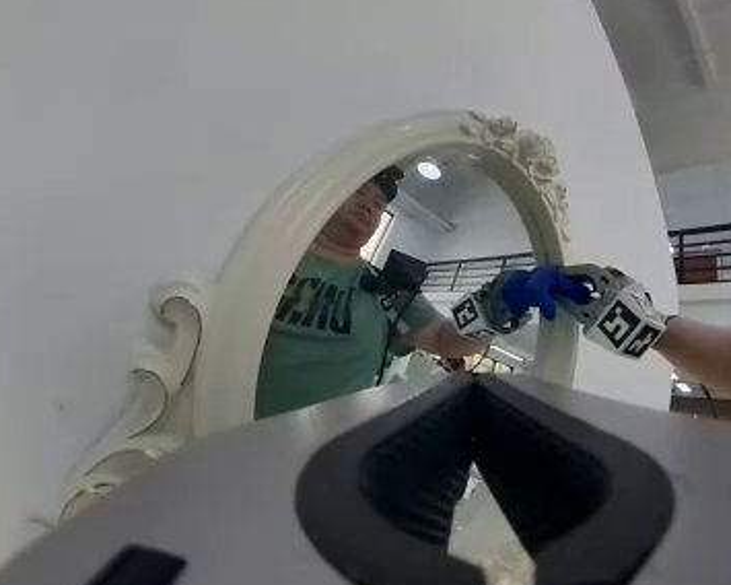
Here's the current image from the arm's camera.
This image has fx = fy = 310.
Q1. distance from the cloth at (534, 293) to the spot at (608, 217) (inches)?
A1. The vector from the cloth at (534, 293) to the spot at (608, 217) has a length of 18.1in.

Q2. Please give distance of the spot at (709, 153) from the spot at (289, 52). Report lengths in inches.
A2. The straight-line distance between the spot at (709, 153) and the spot at (289, 52) is 239.3in.

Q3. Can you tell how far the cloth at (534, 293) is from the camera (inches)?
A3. Measured from the camera, the cloth at (534, 293) is 18.0in away.

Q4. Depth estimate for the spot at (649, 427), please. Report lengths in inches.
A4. From where the picture was taken, the spot at (649, 427) is about 2.2in away.

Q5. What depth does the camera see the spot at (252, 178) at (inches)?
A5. The spot at (252, 178) has a depth from the camera of 11.2in.

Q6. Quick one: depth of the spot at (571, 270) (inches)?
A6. The z-distance from the camera to the spot at (571, 270) is 17.1in.

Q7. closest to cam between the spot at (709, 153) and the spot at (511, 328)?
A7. Weighing the spot at (709, 153) against the spot at (511, 328) for camera distance, the nearer is the spot at (511, 328).

